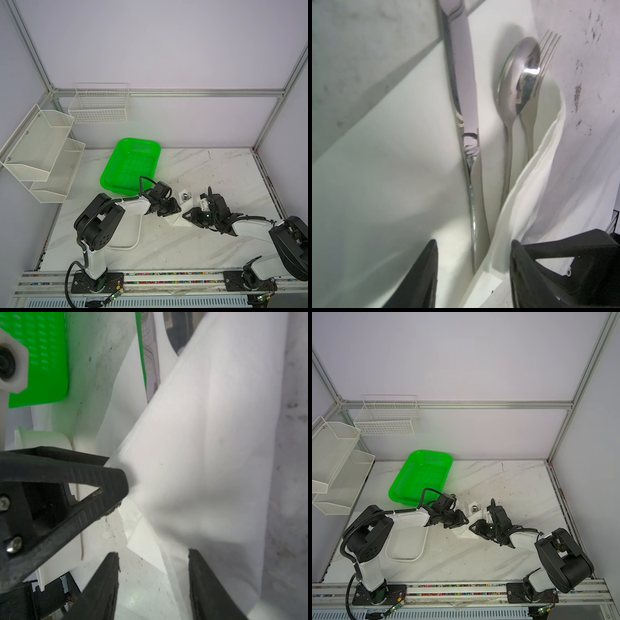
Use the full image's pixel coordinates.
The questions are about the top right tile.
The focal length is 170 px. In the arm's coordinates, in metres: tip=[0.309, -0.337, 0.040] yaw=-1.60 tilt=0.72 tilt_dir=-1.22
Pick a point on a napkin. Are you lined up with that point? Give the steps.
Napkin: pixel (393, 199)
Going straight down, the gripper lands at: (453, 231)
Offset right in the image ≈ -0.033 m
Offset up in the image ≈ 0.032 m
Image right, in the arm's axes = (cos(yaw), sin(yaw)) = (cos(-1.60), sin(-1.60)) = (-0.029, -1.000)
Image up, in the arm's axes = (-sin(yaw), cos(yaw)) = (1.000, -0.029)
Move = offset right * image right + offset up * image up = -0.033 * (-0.029, -1.000) + 0.032 * (1.000, -0.029) = (0.033, 0.032) m
New position = tip + move = (0.309, -0.337) + (0.033, 0.032) = (0.342, -0.305) m
Length of the move = sqrt(0.033^2 + 0.032^2) = 0.046 m
Lined up (within 0.02 m)? 0.046 >= 0.02, so no
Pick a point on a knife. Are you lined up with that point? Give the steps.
Knife: pixel (460, 93)
Going straight down, the gripper lands at: (453, 231)
Offset right in the image ≈ 0.004 m
Offset up in the image ≈ 0.078 m
Image right, in the arm's axes = (cos(yaw), sin(yaw)) = (cos(-1.60), sin(-1.60)) = (-0.029, -1.000)
Image up, in the arm's axes = (-sin(yaw), cos(yaw)) = (1.000, -0.029)
Move = offset right * image right + offset up * image up = 0.004 * (-0.029, -1.000) + 0.078 * (1.000, -0.029) = (0.078, -0.006) m
New position = tip + move = (0.309, -0.337) + (0.078, -0.006) = (0.387, -0.343) m
Length of the move = sqrt(0.078^2 + (-0.006)^2) = 0.078 m
Lined up (within 0.02 m)? 0.078 >= 0.02, so no
